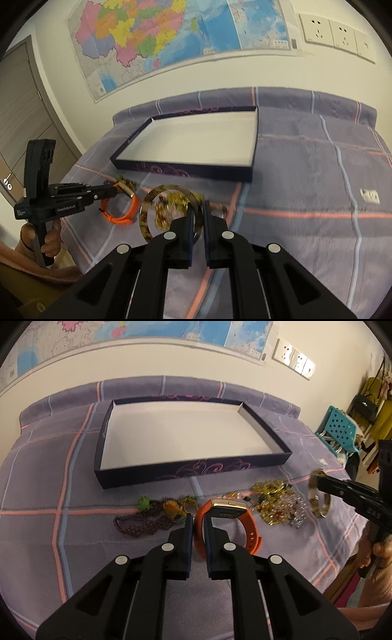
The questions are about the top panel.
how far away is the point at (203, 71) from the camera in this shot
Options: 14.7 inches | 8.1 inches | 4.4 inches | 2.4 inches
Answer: 14.7 inches
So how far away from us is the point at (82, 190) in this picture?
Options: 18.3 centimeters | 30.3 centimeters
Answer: 18.3 centimeters
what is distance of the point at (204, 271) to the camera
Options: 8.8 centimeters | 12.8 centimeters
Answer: 12.8 centimeters
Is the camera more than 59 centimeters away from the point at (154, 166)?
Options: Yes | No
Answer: No
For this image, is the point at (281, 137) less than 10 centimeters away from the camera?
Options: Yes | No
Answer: No
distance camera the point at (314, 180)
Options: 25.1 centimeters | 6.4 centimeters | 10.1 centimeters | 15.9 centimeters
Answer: 15.9 centimeters
